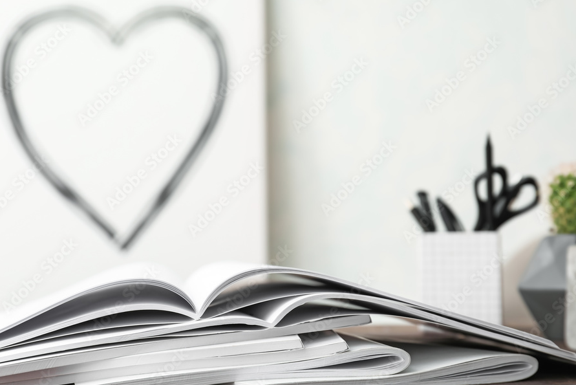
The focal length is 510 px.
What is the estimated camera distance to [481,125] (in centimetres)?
101

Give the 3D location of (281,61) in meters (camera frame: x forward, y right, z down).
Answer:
(1.02, -0.01, -0.26)

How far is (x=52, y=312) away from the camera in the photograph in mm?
394

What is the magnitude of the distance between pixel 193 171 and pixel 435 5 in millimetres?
585

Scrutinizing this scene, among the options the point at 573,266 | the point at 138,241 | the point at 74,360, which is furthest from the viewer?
the point at 138,241

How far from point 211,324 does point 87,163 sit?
70 centimetres

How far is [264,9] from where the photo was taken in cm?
100

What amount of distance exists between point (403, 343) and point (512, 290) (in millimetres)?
517

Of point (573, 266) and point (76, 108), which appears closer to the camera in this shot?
point (573, 266)

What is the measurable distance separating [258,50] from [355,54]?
0.20 meters

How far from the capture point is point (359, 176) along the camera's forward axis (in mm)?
1006

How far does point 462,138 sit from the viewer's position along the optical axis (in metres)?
1.01

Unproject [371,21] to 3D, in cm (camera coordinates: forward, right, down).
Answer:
(103, 17, -34)

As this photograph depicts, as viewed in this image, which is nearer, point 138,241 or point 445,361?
point 445,361

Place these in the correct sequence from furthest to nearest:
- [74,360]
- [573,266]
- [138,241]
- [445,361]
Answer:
[138,241], [573,266], [445,361], [74,360]

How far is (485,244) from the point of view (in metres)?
0.76

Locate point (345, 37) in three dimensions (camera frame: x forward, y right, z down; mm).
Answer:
(1027, 115, -311)

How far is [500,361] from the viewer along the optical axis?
0.41 metres

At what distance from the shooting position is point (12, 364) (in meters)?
0.33

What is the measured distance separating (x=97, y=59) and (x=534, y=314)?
0.88m

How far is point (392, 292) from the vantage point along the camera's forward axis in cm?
98

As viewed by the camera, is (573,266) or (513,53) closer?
(573,266)

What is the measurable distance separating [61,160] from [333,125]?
1.72 ft
